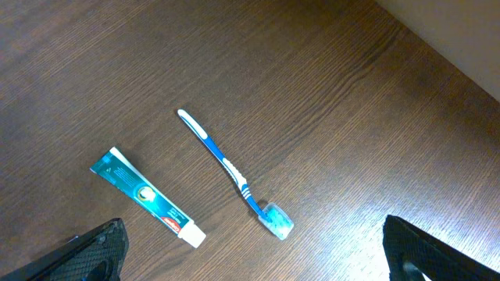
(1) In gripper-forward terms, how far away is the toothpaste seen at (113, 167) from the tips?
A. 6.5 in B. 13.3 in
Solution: A. 6.5 in
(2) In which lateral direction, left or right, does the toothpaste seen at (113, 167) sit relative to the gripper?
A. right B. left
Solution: B. left
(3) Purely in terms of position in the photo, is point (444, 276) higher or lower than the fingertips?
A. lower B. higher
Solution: A. lower
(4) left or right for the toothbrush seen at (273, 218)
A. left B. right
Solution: B. right
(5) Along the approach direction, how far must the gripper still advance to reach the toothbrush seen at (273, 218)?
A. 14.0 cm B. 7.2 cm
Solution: A. 14.0 cm
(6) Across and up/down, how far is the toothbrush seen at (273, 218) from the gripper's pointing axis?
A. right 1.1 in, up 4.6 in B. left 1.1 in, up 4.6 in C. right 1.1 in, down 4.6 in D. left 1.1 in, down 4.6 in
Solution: C. right 1.1 in, down 4.6 in
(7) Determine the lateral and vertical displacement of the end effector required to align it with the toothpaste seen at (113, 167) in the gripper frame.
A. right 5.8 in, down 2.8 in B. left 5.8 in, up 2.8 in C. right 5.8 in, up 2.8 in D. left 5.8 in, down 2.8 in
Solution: D. left 5.8 in, down 2.8 in
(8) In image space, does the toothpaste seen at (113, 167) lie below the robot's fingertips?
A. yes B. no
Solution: B. no
